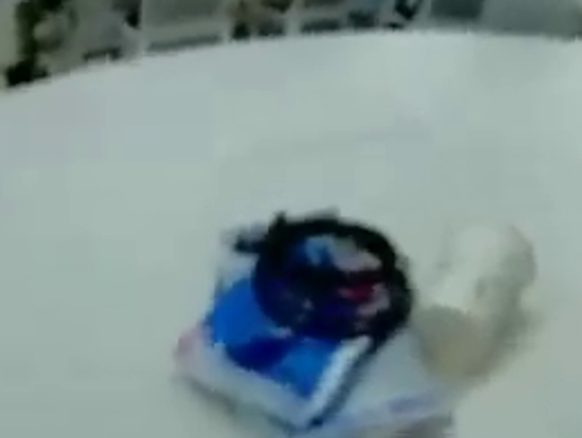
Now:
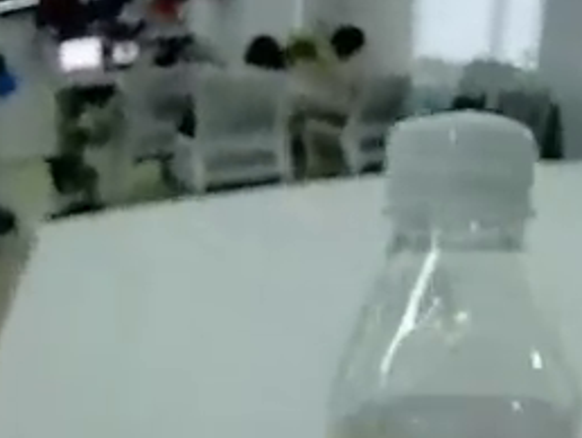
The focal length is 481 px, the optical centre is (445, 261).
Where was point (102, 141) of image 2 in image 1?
[56, 44]
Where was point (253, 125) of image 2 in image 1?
[195, 9]
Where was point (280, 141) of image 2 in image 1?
[225, 25]
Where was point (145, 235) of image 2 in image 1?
[63, 92]
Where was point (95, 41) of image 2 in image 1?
out of view
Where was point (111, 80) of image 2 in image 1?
out of view
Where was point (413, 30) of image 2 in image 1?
out of view
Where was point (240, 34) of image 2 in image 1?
out of view
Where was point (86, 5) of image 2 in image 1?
out of view
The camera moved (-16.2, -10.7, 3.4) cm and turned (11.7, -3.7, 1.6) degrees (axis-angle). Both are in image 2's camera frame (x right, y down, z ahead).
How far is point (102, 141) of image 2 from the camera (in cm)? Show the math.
Same point in image 1: (56, 44)
Lens distortion: too large to triangulate
Depth ≈ 296.7 cm
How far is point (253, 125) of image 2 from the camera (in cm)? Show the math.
Same point in image 1: (195, 9)
Lens distortion: too large to triangulate
Depth ≈ 213.3 cm
